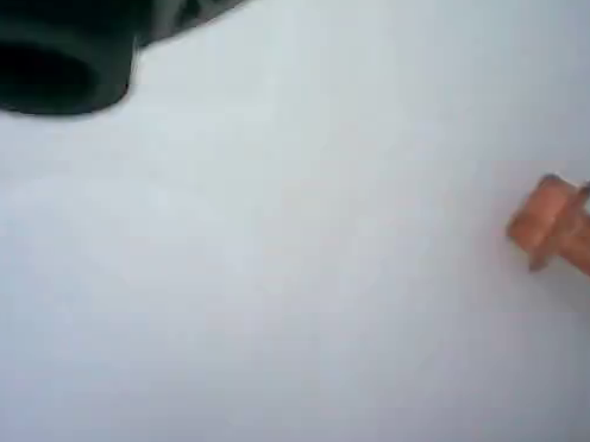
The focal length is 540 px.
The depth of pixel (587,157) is 23.9 cm.
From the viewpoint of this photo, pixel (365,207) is 23.8 cm away.
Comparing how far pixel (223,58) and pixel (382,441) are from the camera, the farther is pixel (382,441).
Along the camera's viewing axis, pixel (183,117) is 22.7 cm out.
